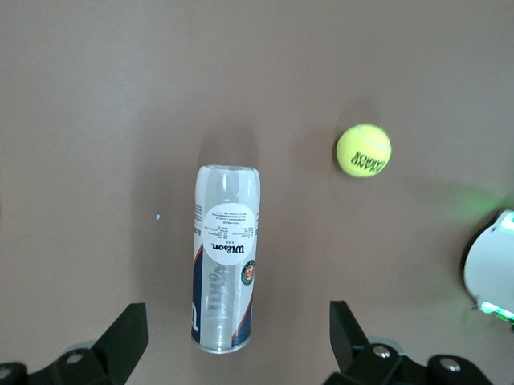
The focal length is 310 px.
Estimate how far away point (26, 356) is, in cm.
36.3
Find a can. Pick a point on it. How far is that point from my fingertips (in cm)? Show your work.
Where the fingertips would meet: at (238, 306), depth ≈ 16.4 cm
Can: at (227, 192), depth ≈ 33.2 cm
Ahead = object depth - fingertip depth = 33.2 - 16.4 = 16.8 cm
Right of the fingertips ≈ -2.2 cm
Down from the fingertips ≈ -6.1 cm
Distance = √(ahead² + right² + down²) = √(16.8² + (-2.2)² + (-6.1)²) = 18.0 cm
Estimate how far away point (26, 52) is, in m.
0.313
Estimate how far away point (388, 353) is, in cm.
10.2
